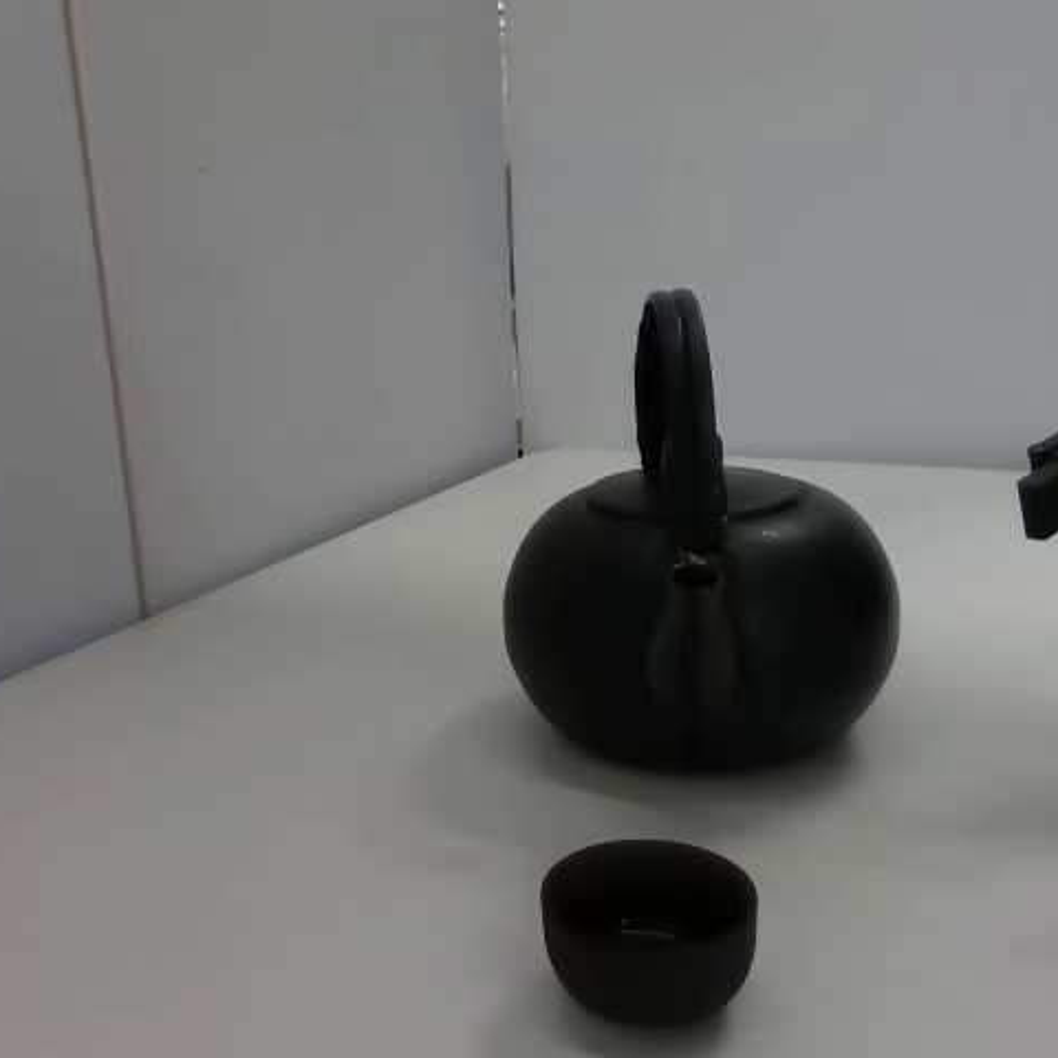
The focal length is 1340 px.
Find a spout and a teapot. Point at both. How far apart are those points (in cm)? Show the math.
Spout: pixel (691, 660), depth ≈ 40.1 cm
Teapot: pixel (699, 607), depth ≈ 37.6 cm
Gap across the image ≈ 1.7 cm
Depth gap = 40.1 − 37.6 = 2.5 cm
Distance = √(gap across the image² + depth gap²) = √(1.7² + 2.5²) = 3.0 cm
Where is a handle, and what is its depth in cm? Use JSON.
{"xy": [679, 446], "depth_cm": 41.4}
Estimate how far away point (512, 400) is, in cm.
97.9
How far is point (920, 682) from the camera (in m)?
0.51
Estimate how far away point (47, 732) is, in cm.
52.5
